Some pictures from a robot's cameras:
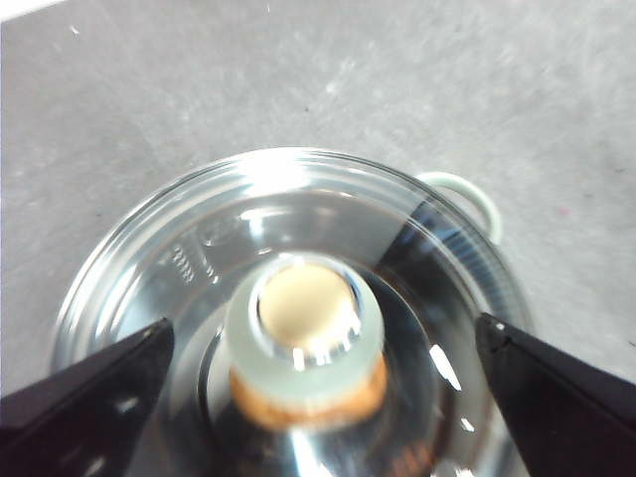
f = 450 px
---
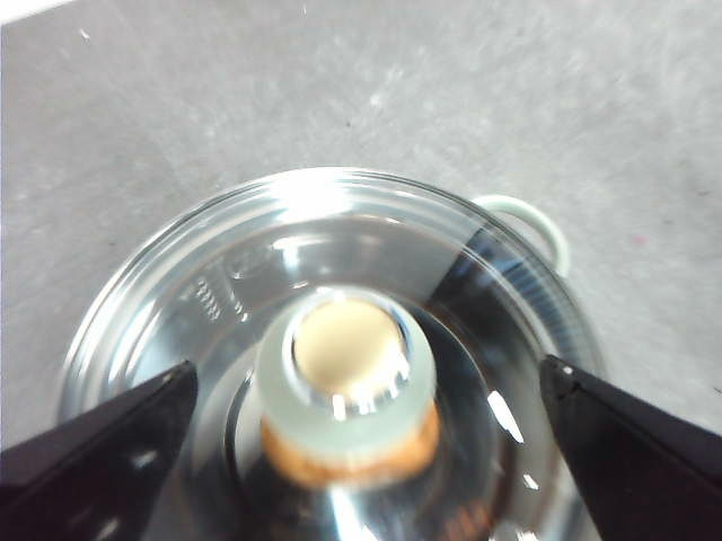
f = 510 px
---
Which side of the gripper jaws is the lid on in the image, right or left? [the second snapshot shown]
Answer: left
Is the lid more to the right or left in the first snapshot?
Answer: left
